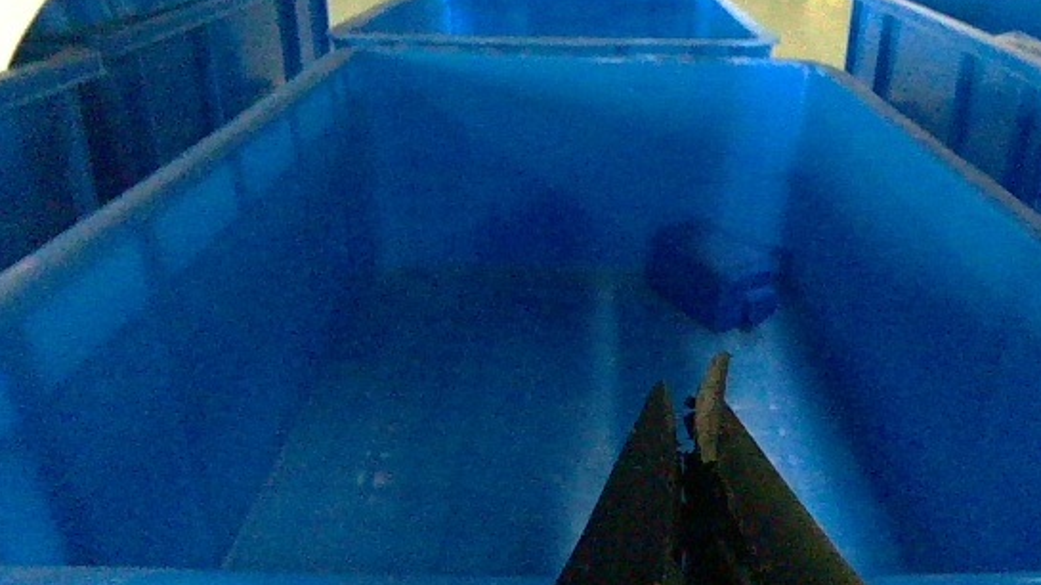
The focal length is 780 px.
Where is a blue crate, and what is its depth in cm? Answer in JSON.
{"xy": [589, 16], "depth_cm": 91.3}
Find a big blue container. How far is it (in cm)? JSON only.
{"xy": [325, 383], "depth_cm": 43.0}
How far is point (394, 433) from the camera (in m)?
0.401
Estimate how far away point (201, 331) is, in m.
0.287
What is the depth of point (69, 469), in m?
0.213
